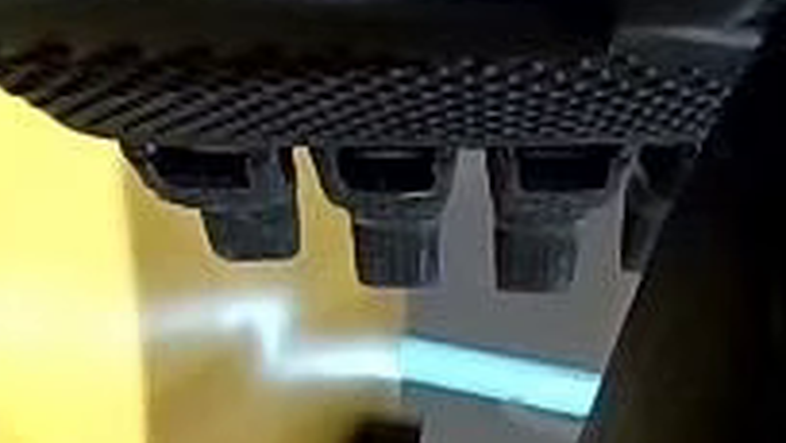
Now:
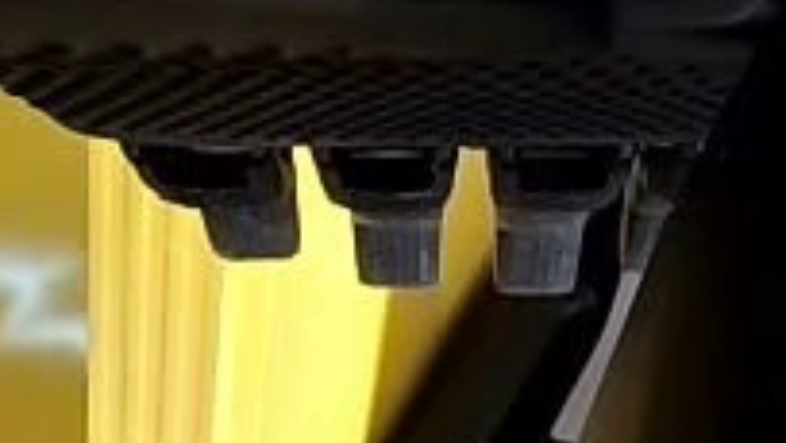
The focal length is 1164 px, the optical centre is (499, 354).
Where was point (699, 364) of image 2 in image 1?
on the gripper
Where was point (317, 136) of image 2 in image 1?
on the gripper
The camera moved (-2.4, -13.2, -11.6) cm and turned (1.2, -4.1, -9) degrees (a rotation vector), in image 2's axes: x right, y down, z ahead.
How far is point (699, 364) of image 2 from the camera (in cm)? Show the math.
In image 1: it moves with the camera, so can't triangulate
Estimated depth ≈ 6.4 cm
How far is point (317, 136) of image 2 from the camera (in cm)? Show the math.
In image 1: it moves with the camera, so can't triangulate
Estimated depth ≈ 11.1 cm
